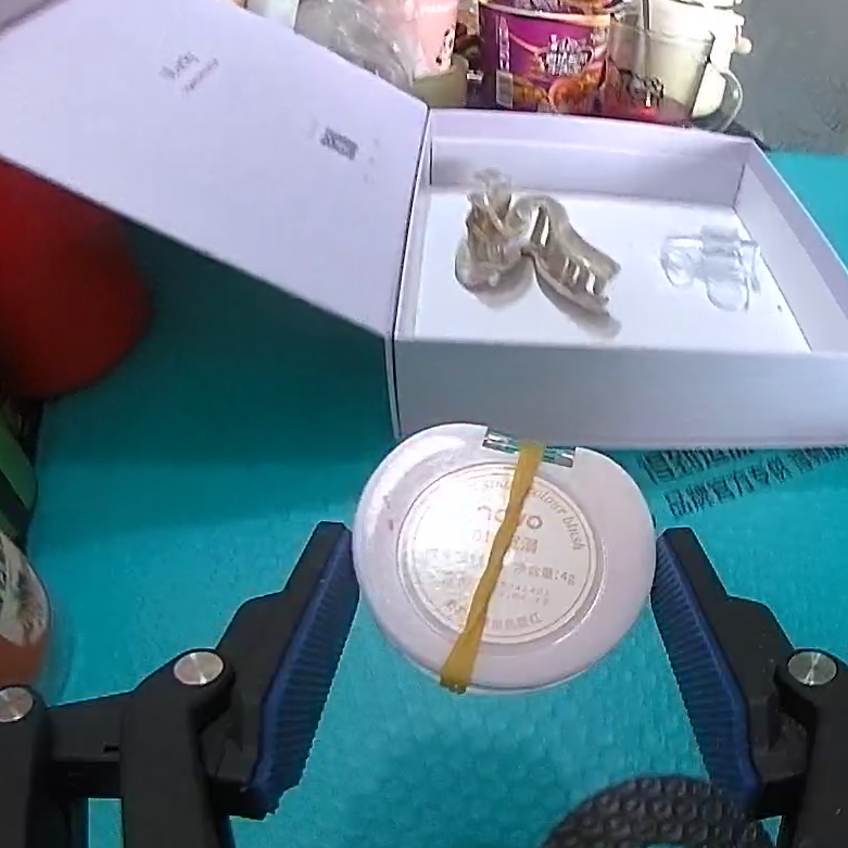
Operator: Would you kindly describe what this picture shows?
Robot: A gripper with blue-lined jaws is positioned around a round, pale compact with a yellow band across it, in front of an open white box on a teal surface.
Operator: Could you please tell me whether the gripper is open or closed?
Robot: The gripper is open, with its two jaws spread wide apart.
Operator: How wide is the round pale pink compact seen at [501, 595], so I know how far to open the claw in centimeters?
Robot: 4.9
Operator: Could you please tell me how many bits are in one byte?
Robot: Eight bits
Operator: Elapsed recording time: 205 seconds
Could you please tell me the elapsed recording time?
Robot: 205 seconds
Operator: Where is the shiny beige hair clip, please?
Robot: In the open white box
